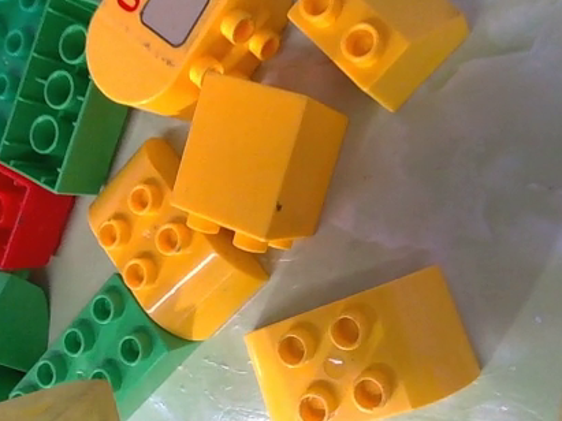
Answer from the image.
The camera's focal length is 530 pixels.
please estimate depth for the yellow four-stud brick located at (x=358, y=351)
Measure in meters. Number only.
0.137
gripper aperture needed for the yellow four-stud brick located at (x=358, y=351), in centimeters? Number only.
3.1
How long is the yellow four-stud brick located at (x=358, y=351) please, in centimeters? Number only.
6.0
